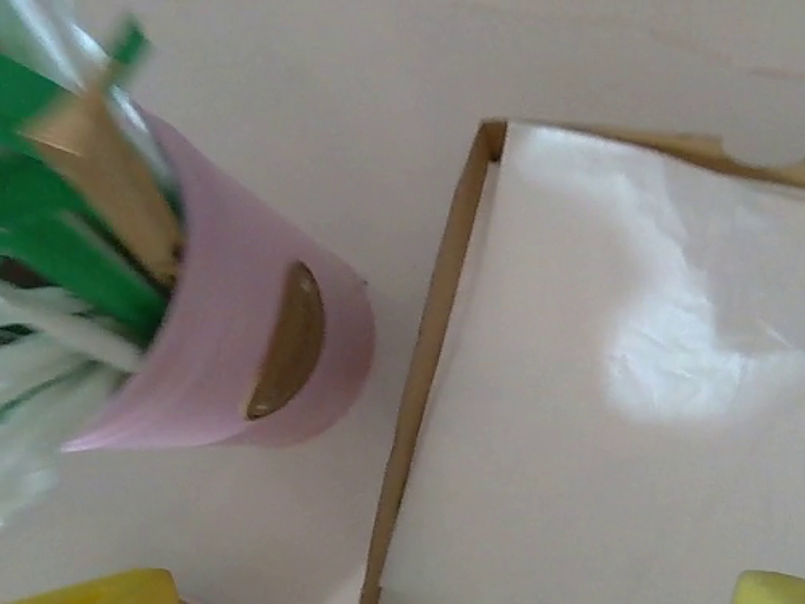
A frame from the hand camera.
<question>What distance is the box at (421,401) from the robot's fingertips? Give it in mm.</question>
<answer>166 mm</answer>
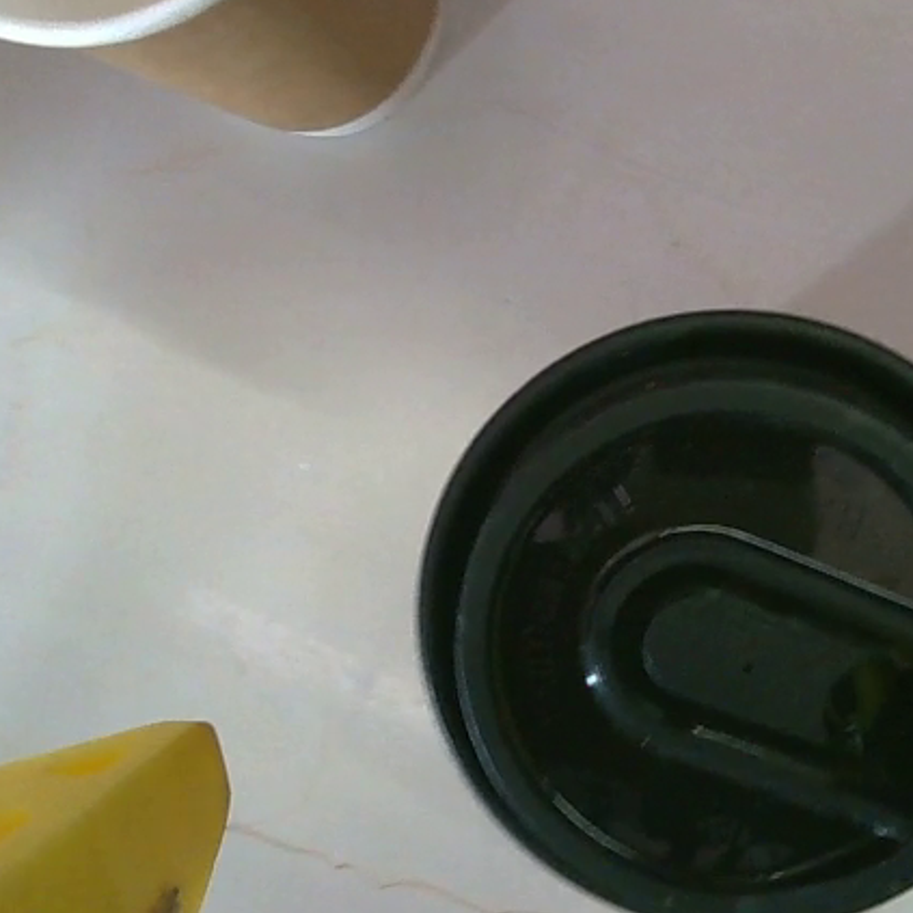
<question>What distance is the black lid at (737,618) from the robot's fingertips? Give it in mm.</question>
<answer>32 mm</answer>
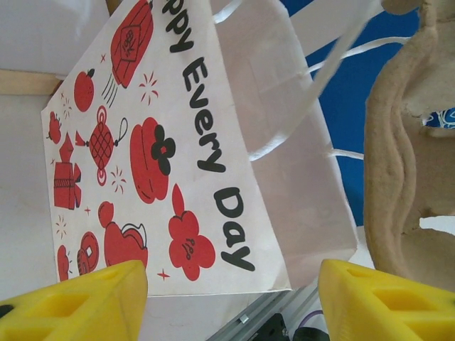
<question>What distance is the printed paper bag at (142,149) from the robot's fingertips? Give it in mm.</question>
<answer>113 mm</answer>
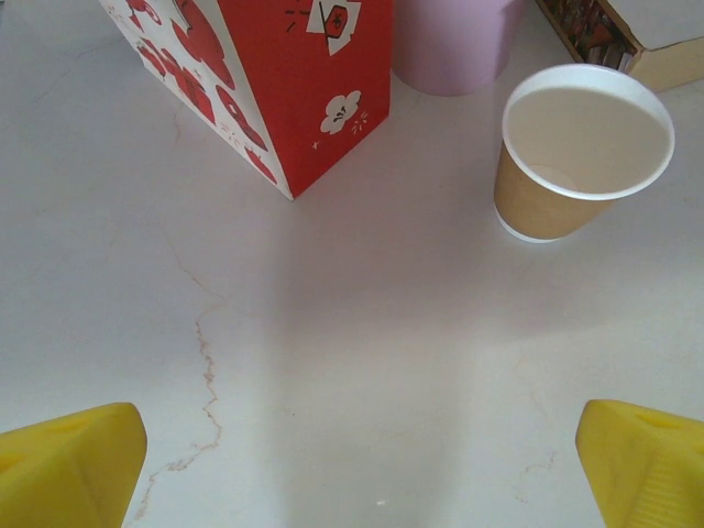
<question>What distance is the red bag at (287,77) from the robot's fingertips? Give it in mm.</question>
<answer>199 mm</answer>
